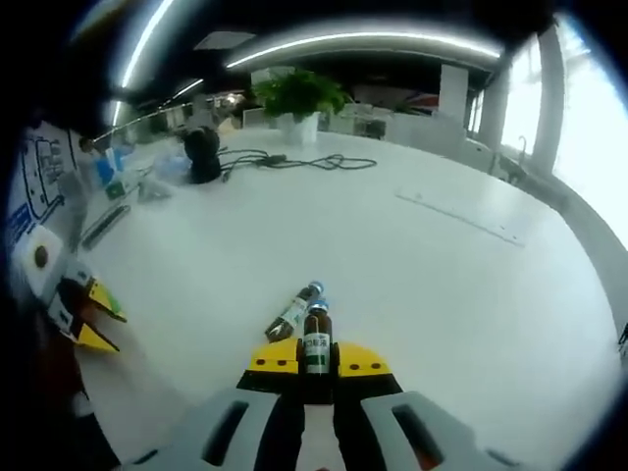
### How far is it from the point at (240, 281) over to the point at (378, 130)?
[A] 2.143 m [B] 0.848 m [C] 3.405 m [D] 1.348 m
C

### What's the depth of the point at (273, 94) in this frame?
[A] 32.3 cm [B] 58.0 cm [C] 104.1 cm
B

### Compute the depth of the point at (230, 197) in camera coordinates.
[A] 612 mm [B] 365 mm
B

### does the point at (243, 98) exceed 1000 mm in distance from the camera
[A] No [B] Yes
B

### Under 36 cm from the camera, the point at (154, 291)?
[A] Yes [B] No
A

